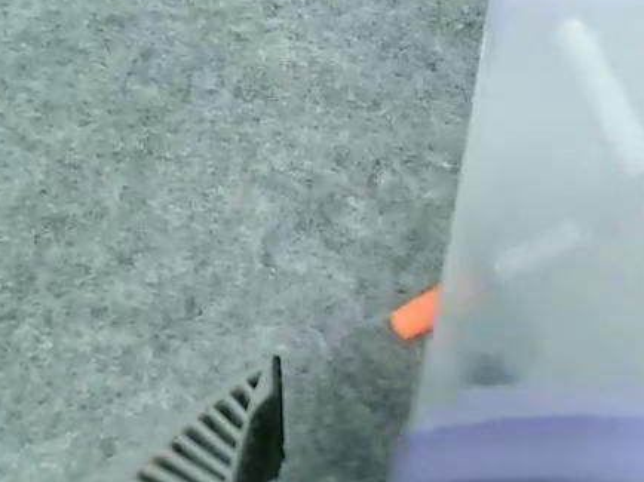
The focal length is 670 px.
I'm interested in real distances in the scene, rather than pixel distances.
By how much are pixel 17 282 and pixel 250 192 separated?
0.229 feet

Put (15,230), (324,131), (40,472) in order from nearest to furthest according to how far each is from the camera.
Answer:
(40,472) → (15,230) → (324,131)

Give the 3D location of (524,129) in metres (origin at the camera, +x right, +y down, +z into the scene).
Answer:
(0.063, -0.035, 0.210)

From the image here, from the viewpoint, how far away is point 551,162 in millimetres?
204

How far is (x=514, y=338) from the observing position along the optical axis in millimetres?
180

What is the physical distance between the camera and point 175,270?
192 millimetres

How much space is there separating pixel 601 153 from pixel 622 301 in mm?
49

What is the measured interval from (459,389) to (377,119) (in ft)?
0.309

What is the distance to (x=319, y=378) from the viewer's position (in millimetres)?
182

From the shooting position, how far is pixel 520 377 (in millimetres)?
176

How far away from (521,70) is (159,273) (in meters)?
0.137

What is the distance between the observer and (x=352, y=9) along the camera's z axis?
0.243m

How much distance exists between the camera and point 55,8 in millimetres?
229

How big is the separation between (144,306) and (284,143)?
6.8 cm

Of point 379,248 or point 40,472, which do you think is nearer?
point 40,472

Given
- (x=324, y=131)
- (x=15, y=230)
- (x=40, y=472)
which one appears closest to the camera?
(x=40, y=472)

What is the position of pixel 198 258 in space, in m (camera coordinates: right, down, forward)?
(-0.036, 0.005, 0.194)

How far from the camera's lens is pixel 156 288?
0.621 ft

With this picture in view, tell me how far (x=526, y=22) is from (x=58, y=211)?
171mm

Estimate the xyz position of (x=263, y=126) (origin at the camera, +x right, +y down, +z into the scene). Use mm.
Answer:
(-19, -37, 217)

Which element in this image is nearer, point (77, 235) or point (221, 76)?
point (77, 235)

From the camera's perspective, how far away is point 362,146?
218 millimetres

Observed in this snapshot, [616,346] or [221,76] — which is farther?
[221,76]
